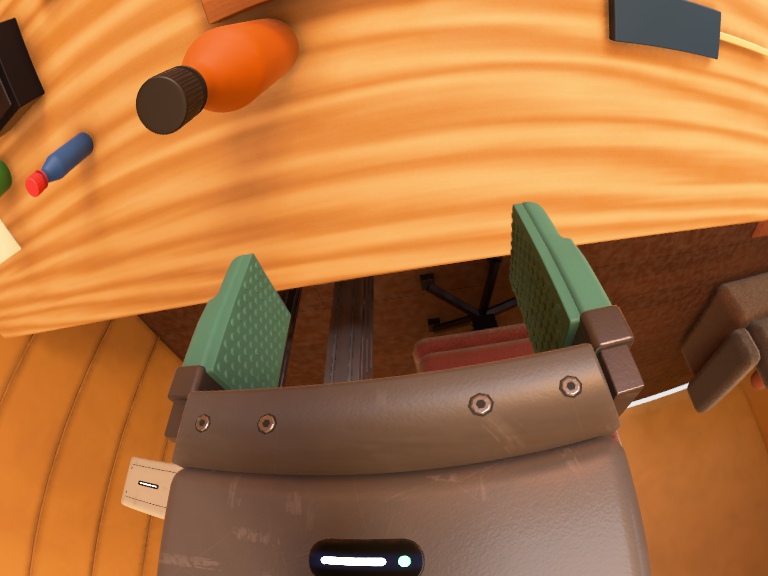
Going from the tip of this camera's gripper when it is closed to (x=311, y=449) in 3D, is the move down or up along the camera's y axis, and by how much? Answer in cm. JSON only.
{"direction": "down", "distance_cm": 3.9}

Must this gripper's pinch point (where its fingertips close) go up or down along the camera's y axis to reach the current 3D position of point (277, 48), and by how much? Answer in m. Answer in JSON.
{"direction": "up", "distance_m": 0.157}

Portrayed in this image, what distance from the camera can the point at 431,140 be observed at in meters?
0.32

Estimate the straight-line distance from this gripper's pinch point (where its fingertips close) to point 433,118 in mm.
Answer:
233

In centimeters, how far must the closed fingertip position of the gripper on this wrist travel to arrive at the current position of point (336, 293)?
77.6

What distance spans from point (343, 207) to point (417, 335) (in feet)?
4.80

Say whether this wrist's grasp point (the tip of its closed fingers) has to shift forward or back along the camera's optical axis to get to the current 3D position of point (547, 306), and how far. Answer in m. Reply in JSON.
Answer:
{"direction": "back", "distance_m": 0.040}

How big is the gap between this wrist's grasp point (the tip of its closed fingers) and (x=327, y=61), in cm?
23.6

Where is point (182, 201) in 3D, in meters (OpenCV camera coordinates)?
(-0.240, -0.103, 0.357)

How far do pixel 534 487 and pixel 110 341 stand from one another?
6.670 feet

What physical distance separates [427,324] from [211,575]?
5.566ft

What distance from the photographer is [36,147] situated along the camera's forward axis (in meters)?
0.27

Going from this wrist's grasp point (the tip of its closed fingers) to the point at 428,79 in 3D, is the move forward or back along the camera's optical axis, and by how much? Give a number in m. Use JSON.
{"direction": "forward", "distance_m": 0.142}

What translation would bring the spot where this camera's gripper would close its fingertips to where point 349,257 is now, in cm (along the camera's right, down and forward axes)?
(-4.4, -2.9, 29.5)

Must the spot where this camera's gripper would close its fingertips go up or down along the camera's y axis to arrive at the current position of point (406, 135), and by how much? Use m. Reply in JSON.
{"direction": "up", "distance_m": 0.139}

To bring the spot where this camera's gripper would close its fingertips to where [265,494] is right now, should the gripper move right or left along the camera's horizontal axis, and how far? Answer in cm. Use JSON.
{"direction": "left", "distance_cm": 2.3}

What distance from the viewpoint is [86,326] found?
1277 millimetres

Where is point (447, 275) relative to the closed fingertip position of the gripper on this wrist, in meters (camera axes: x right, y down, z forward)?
(0.272, -0.045, 1.344)

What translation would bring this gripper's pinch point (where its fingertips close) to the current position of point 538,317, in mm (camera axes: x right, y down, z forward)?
(48, 18, -29)

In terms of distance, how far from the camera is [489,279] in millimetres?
1373
